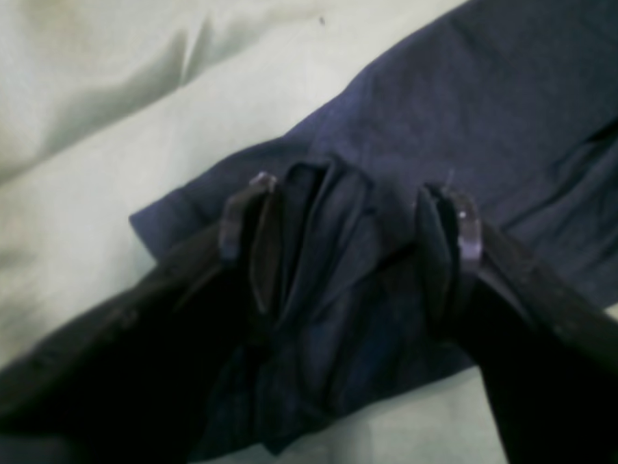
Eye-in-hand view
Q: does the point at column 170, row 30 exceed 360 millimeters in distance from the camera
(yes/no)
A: no
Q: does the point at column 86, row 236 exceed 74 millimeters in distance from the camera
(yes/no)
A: yes
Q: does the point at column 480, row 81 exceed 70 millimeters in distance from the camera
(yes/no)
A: yes
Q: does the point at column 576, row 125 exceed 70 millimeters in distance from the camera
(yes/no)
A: yes
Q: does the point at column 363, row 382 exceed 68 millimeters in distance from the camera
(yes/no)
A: yes
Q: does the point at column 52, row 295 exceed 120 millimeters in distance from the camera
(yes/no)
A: yes
